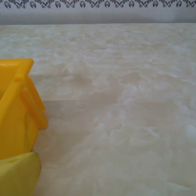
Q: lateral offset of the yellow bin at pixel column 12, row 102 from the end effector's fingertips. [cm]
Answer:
Estimate: 8.6 centimeters left.
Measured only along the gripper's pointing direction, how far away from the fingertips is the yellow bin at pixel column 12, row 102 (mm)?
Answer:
47 millimeters or so.
